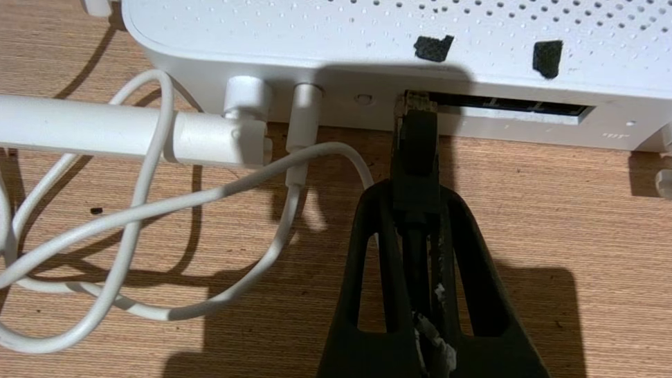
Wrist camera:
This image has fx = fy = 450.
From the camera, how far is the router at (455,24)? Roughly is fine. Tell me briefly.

115 mm from the camera.

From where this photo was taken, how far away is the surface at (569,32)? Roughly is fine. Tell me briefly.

Roughly 114 mm.

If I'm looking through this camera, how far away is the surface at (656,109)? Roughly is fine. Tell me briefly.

116 mm, roughly.

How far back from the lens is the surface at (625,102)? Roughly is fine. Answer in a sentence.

The camera is 114 mm from the surface at (625,102).

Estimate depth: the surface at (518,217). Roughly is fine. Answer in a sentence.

The camera is 139 mm from the surface at (518,217).

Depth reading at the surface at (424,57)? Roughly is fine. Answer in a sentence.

The camera is 113 mm from the surface at (424,57).

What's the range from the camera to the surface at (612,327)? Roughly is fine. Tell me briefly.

Around 126 mm.

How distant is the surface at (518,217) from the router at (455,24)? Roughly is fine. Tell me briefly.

Best guess: 63 mm.

